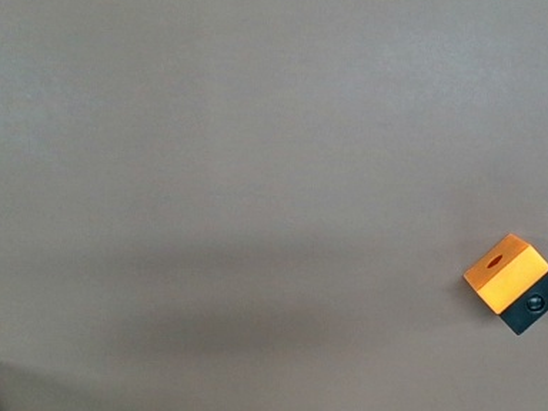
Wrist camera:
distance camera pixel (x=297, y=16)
23.5 inches.

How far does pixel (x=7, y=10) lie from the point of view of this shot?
25.2 inches.

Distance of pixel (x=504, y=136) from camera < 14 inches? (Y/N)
N.

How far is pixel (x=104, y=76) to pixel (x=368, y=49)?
11.3 inches.

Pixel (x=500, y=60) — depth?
22.4 inches.

